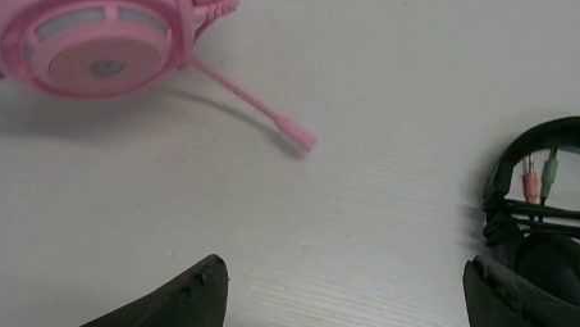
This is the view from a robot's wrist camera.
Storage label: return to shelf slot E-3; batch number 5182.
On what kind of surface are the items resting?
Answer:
They are resting on a plain, pale grey or off-white surface.
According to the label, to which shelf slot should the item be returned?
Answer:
The item should be returned to shelf slot E-3.
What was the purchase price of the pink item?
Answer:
The photo cannot show that.
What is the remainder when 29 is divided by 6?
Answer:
The remainder is 5.
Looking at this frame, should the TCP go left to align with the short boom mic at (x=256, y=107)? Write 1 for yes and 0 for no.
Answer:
1
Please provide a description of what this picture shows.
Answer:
The picture shows part of a pink headset with a microphone arm at the upper left, a black item with bundled cables and pink and green plugs at the right, and two dark gripper fingers at the lower edge.
